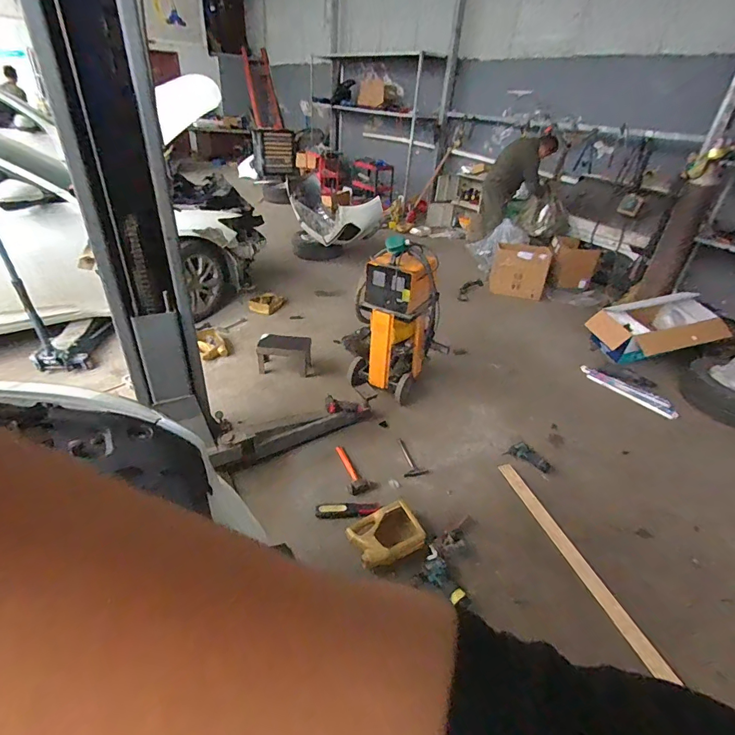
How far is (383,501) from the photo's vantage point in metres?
1.980

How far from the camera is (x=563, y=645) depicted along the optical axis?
1514 mm

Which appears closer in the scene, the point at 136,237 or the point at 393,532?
the point at 136,237

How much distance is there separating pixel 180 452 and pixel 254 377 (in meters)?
1.556

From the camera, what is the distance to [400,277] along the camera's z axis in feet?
7.067

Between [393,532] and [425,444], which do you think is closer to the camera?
[393,532]

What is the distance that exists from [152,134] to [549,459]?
2.328 metres

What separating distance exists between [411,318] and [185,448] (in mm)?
1530

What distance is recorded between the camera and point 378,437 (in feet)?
7.368

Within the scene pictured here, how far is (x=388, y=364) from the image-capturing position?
2.461 meters

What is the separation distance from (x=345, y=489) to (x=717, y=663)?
5.282ft

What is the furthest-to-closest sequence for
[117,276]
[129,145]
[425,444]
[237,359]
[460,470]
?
1. [237,359]
2. [425,444]
3. [460,470]
4. [117,276]
5. [129,145]

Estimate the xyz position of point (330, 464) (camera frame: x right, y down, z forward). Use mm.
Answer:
(-185, 482, 2058)

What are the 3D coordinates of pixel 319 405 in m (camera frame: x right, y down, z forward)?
(-0.276, 0.219, 2.377)

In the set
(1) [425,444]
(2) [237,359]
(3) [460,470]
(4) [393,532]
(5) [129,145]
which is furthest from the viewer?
(2) [237,359]

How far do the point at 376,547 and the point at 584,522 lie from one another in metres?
1.031

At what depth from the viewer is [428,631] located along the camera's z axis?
1614mm

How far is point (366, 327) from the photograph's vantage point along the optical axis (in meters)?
2.834

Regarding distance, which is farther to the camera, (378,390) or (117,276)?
(378,390)

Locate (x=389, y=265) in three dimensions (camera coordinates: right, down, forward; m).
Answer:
(0.111, -0.527, 2.137)

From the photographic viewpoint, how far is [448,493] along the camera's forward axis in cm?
201.9

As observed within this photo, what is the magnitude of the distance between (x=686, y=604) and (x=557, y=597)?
0.581 m

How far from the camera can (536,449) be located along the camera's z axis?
2377mm
